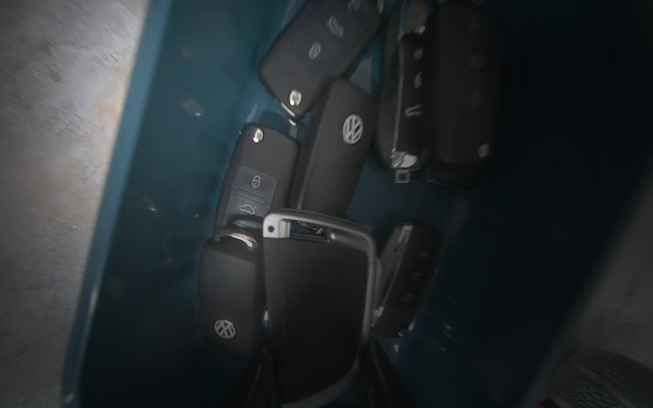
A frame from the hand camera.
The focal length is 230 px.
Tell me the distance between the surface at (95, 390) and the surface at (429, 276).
153mm

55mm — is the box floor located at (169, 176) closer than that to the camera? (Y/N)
N

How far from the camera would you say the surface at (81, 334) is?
74mm

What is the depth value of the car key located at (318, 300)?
91mm

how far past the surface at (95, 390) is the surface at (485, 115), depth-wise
21mm

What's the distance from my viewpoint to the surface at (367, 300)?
94mm

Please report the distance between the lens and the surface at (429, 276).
129mm

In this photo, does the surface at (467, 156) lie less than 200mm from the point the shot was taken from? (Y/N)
Y

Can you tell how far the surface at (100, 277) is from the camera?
73mm

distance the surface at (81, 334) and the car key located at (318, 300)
79mm

